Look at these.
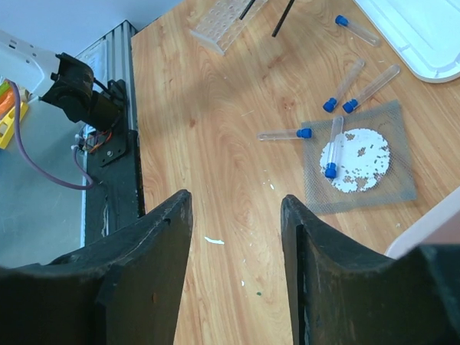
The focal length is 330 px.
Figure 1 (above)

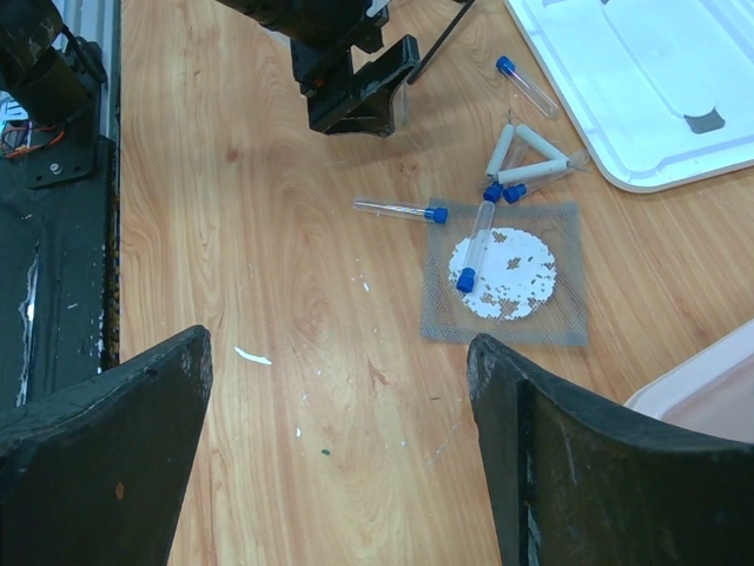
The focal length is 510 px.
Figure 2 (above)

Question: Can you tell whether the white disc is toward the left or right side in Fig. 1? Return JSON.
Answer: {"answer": "right"}

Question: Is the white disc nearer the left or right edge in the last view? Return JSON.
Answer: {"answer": "right"}

